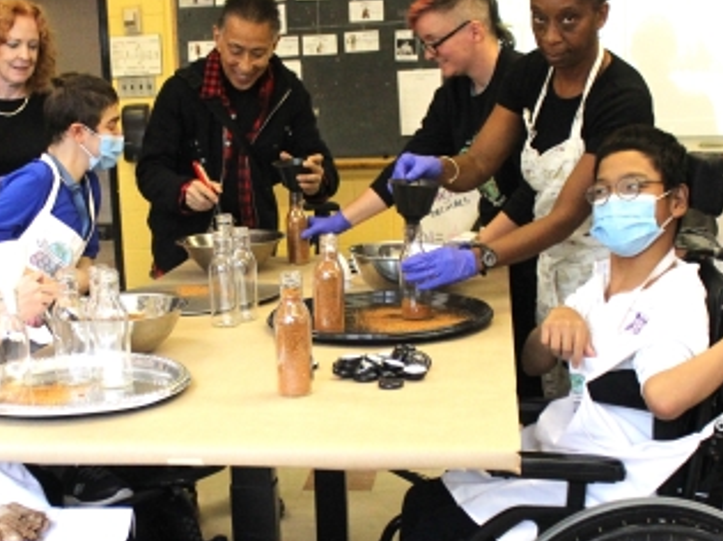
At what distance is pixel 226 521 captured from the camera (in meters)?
3.19

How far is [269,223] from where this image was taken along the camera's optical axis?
11.5 ft

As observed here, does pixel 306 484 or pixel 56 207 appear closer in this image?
pixel 56 207

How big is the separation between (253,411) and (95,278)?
1.31ft

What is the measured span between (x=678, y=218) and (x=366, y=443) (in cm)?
86

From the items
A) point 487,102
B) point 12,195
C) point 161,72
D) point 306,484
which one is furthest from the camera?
point 161,72

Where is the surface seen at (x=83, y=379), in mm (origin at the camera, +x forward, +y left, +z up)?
(1850, 459, -180)

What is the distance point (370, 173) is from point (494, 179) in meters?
2.48

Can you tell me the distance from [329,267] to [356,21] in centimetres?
344

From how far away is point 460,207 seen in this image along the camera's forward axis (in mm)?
3335

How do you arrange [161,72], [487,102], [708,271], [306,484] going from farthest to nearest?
1. [161,72]
2. [306,484]
3. [487,102]
4. [708,271]

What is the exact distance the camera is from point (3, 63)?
3246 millimetres

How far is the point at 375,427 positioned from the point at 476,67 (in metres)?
1.60

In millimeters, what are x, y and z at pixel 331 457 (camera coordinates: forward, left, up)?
(1490, 39, -245)

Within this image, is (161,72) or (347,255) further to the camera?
(161,72)

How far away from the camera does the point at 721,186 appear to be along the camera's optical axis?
203cm

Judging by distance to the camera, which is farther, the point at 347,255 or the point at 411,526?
the point at 347,255

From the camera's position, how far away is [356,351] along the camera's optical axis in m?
1.99

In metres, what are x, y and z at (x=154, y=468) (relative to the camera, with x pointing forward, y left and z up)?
(2.32, 0.43, -0.41)

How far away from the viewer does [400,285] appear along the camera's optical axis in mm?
2296

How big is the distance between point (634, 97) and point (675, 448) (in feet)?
2.80

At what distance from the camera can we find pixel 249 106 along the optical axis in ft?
11.0

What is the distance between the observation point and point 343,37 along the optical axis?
5329 mm
